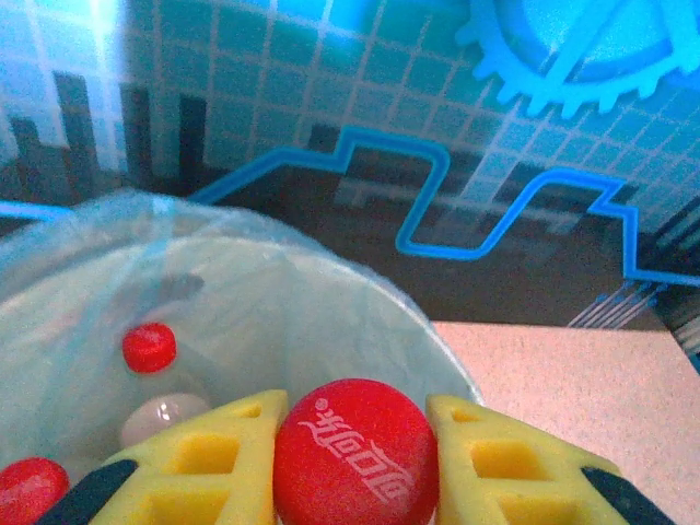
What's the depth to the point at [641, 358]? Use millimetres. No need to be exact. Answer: 738
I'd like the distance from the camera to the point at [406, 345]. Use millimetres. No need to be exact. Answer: 258
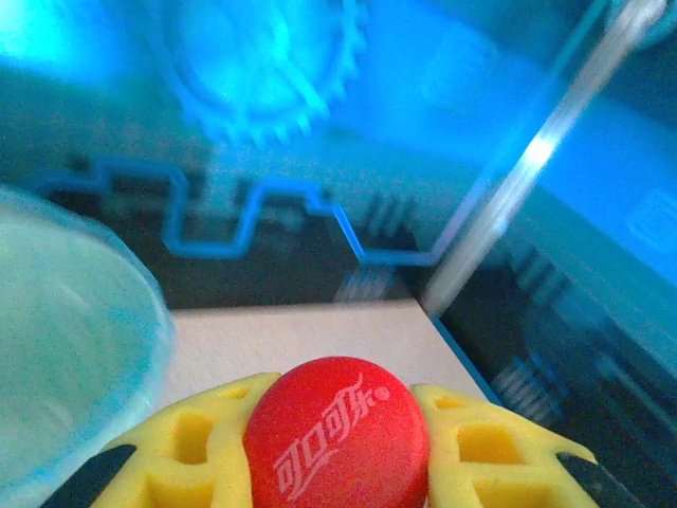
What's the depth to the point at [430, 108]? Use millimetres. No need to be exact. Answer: 683
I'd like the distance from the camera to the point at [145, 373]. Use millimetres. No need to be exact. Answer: 309
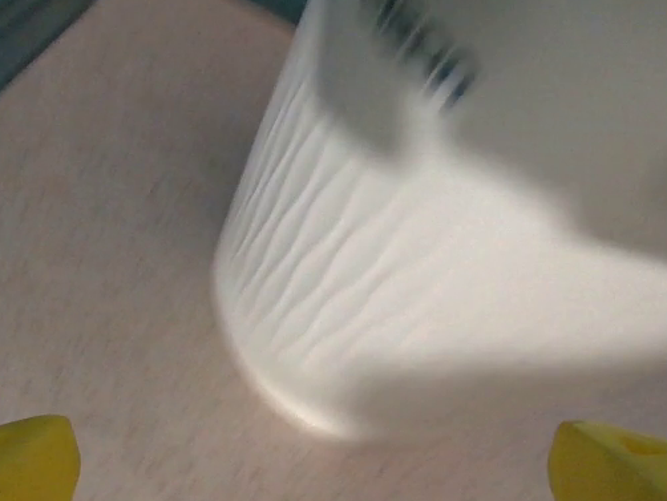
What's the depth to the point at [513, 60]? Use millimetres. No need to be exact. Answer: 130
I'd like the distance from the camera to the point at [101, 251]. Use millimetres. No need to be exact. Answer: 313
